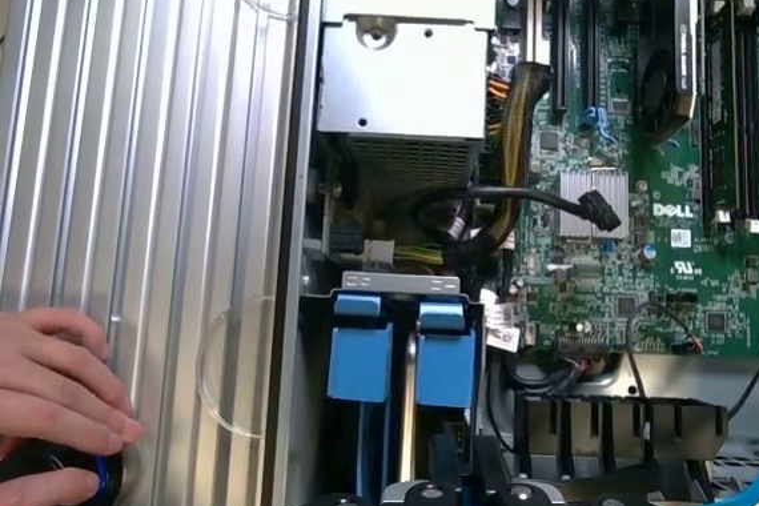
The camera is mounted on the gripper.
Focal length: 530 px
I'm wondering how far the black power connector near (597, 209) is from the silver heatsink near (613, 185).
6.3 cm

